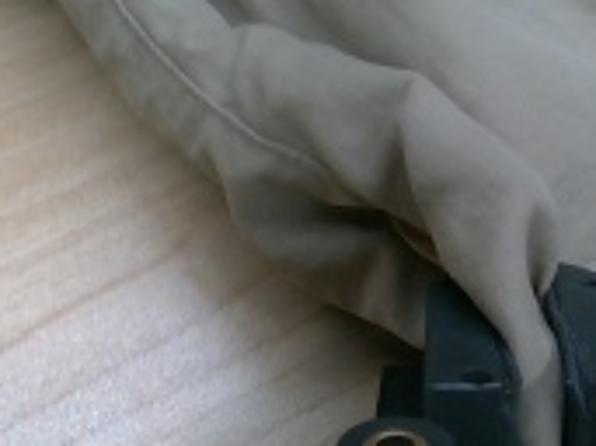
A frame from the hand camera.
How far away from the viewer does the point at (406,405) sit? approx. 0.086 meters
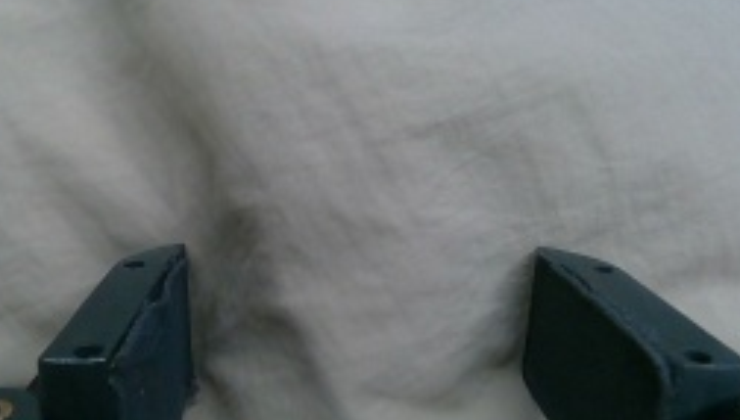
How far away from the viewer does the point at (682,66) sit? approx. 0.128 meters
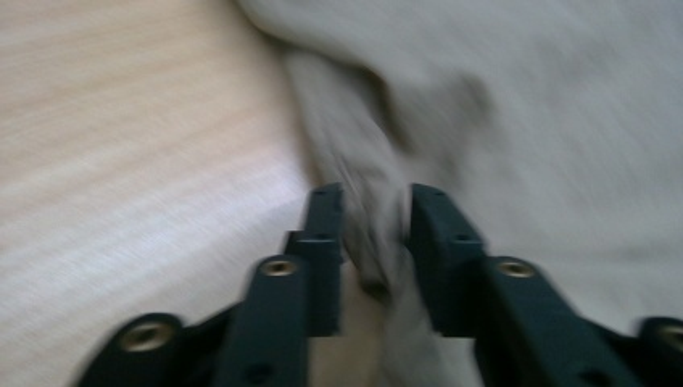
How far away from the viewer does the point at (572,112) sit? approx. 0.160 meters
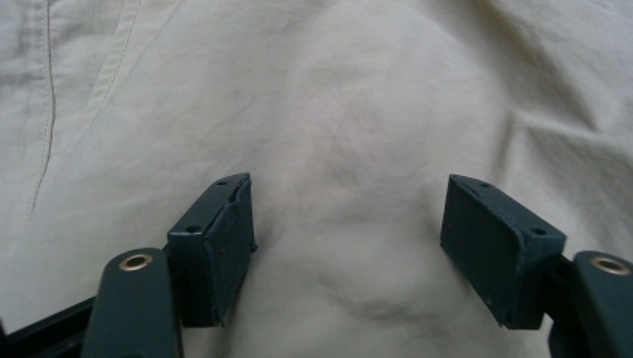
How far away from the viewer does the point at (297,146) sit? approx. 0.123 meters
